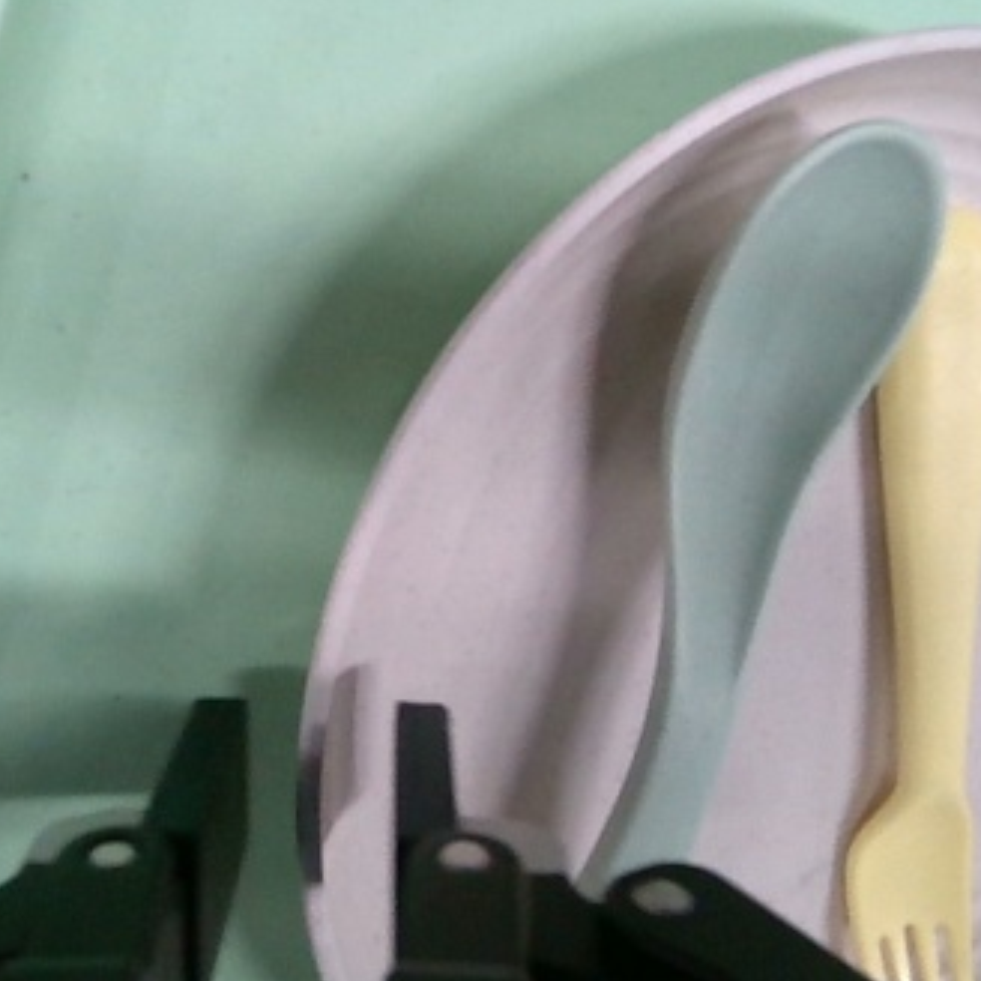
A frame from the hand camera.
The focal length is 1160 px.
<question>Find how much the fork is above or below the end effector axis, per the wrist camera.</question>
<answer>Down by 0.029 m</answer>
<question>Along the gripper's axis, how far is the spoon ahead of the jaws?</question>
<answer>0.014 m</answer>
<question>Do I correct left or right to get aligned with the fork?</question>
<answer>Right</answer>
<question>teleop check: sideways distance from claw to the spoon?</question>
<answer>Right by 0.072 m</answer>
<question>Please report the up or down distance, in the wrist camera image, between the gripper's pointing line and the spoon.</question>
<answer>Up by 0.072 m</answer>
<question>How far ahead of the fingertips is the fork, measured along the gripper's pointing direction?</question>
<answer>0.044 m</answer>
